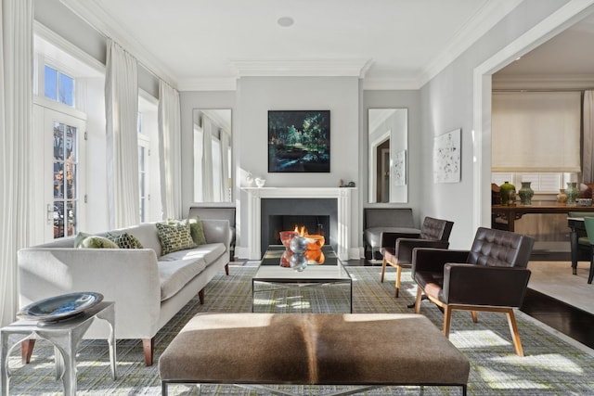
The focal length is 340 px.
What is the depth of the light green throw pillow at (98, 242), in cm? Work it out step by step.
Edge pixels: (77, 246), (118, 246)
Real size ≈ 27.6 cm
Size in the image = 118 - 77 = 41 px
Depth = focal length · real size / size in the image = 340 · 27.6 / 41 = 228.9 cm
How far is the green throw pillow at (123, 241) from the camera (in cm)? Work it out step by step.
Edge pixels: (109, 234), (143, 248)
Real size ≈ 29.3 cm
Size in the image = √((143 - 109)² + (248 - 234)²) = 37 px
Depth = focal length · real size / size in the image = 340 · 29.3 / 37 = 269.2 cm
